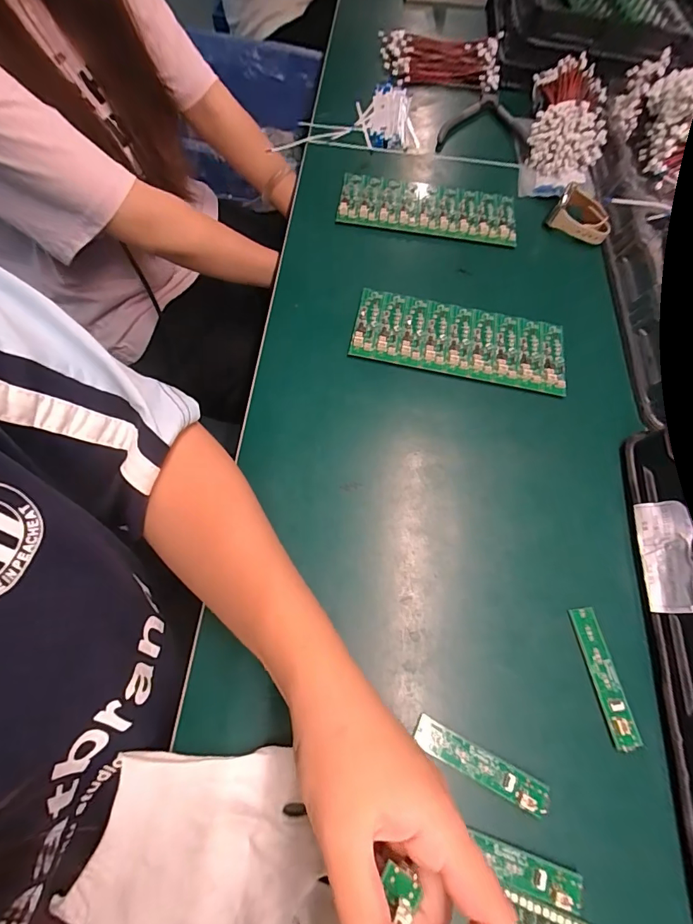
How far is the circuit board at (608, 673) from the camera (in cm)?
27.6
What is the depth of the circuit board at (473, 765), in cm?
25.1
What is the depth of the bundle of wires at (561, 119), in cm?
50.8
